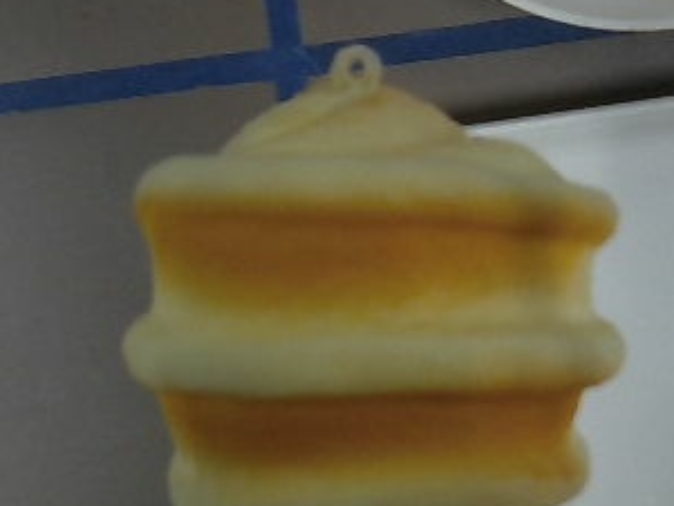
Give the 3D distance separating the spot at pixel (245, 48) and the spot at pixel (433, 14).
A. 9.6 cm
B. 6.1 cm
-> B
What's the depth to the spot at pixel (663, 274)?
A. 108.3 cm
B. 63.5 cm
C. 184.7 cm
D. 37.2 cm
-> D
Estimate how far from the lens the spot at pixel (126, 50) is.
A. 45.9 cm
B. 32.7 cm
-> B
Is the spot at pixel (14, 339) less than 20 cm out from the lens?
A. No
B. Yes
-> A
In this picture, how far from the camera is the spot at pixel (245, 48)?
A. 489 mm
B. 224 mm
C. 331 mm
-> C
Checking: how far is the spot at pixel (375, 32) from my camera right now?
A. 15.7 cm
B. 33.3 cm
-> B
